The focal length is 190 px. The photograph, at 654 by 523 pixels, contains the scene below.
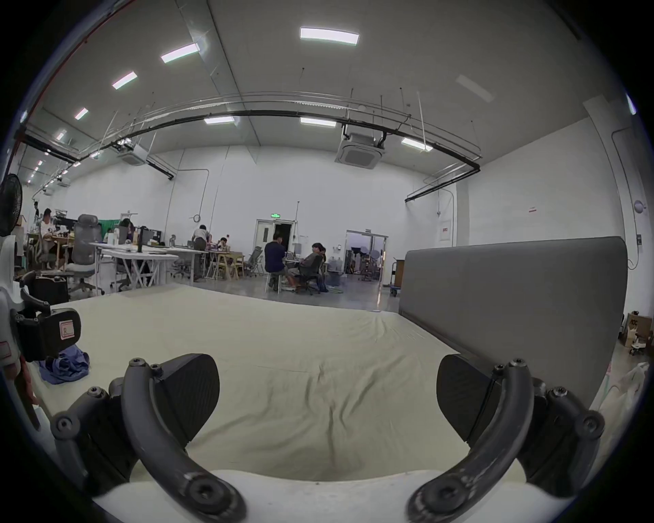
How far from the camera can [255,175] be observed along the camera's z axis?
268.93 inches

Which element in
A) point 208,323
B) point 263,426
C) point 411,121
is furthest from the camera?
point 411,121

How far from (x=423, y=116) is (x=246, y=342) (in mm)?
6421

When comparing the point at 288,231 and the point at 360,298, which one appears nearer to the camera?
the point at 360,298

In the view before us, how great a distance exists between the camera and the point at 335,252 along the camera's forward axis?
725.8cm

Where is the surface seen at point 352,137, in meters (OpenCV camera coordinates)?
(0.542, -2.634, 3.525)

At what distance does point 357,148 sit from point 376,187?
3.938 metres

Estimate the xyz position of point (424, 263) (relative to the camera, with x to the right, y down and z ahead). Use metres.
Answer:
(0.646, 0.011, 1.179)

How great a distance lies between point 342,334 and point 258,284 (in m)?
4.304

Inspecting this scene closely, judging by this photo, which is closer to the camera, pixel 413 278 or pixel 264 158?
pixel 413 278

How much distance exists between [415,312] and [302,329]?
0.768 metres

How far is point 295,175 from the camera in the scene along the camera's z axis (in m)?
7.005

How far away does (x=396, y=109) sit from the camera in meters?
4.059

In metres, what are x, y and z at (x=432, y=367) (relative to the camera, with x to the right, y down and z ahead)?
(0.404, 0.403, 0.598)

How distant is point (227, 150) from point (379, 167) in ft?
21.350

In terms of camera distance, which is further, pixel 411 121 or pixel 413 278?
pixel 411 121

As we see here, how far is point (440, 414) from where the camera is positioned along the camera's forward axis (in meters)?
0.339

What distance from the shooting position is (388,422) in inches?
13.29

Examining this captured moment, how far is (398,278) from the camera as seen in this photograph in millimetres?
5532

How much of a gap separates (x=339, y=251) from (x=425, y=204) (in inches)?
172.36

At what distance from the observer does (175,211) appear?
254.11 inches

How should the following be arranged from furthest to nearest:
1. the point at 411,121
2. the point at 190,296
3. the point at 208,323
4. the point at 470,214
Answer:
1. the point at 470,214
2. the point at 411,121
3. the point at 190,296
4. the point at 208,323

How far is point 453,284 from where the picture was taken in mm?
858
